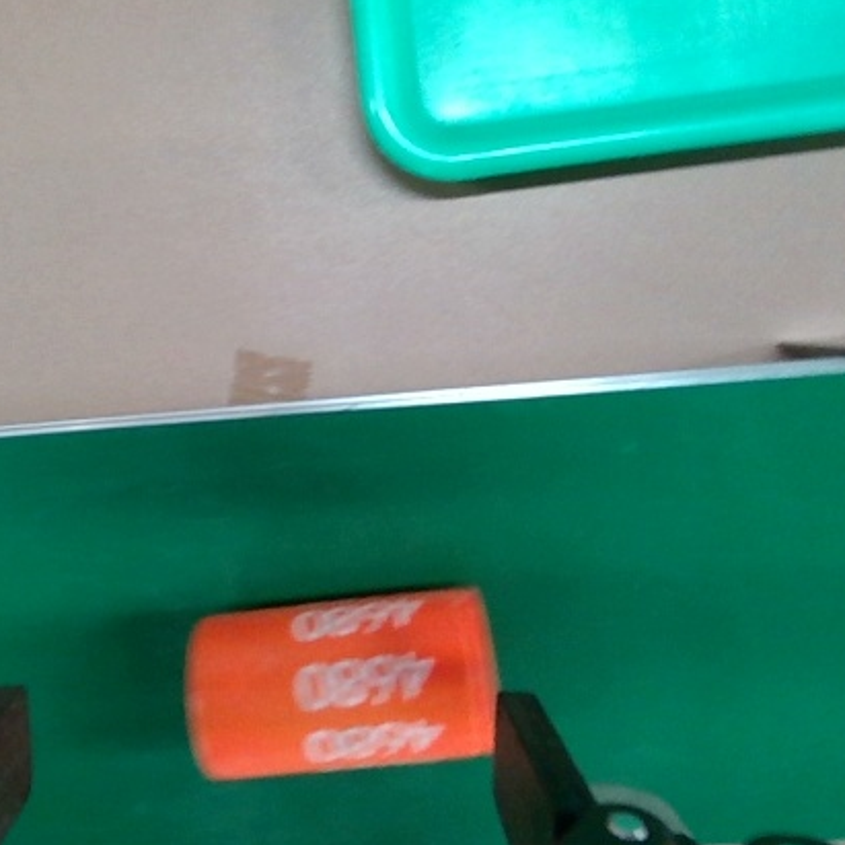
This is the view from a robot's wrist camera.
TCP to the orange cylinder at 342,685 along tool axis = 37 millimetres
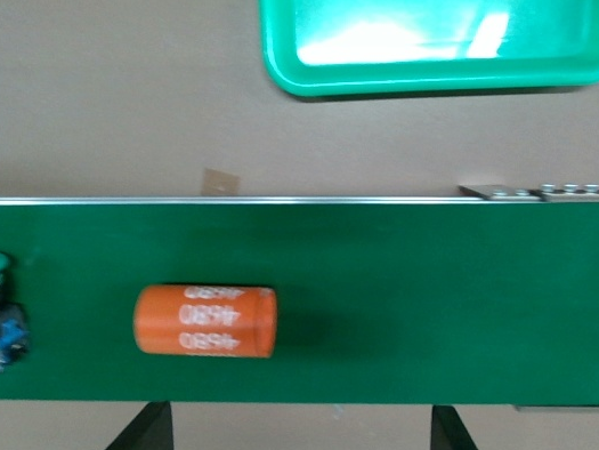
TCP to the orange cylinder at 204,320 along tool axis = 107 millimetres
